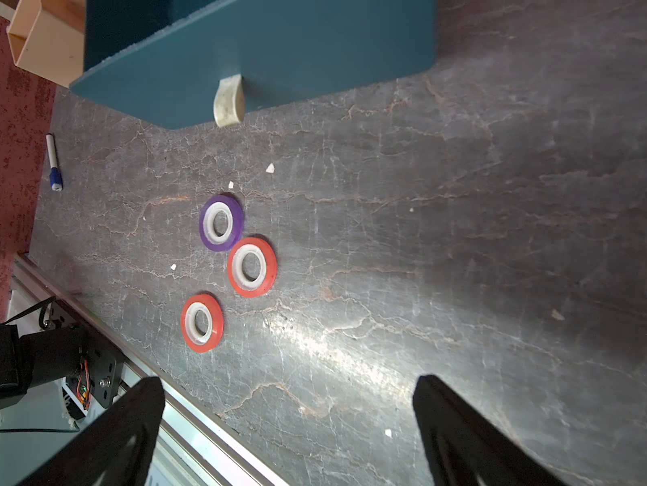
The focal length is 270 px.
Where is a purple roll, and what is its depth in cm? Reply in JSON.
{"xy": [225, 205], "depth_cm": 27.2}
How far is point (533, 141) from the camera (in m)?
0.16
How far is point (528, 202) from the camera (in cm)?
16.2
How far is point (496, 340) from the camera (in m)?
0.17
